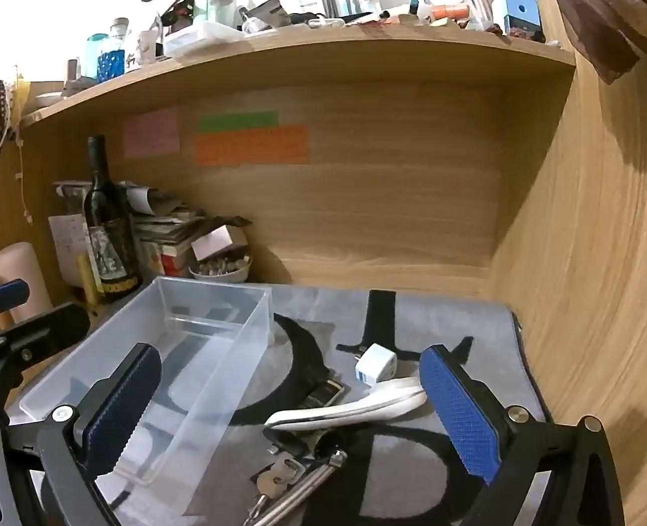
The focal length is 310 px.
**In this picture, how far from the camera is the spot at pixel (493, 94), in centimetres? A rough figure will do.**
38 centimetres

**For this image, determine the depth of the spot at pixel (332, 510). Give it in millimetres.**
181 millimetres

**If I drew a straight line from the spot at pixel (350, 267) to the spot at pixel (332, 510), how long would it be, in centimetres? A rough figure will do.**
40 centimetres

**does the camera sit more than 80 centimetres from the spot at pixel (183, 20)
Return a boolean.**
false

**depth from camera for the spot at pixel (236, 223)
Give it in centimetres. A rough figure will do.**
51 centimetres

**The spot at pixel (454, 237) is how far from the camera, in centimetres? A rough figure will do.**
48 centimetres

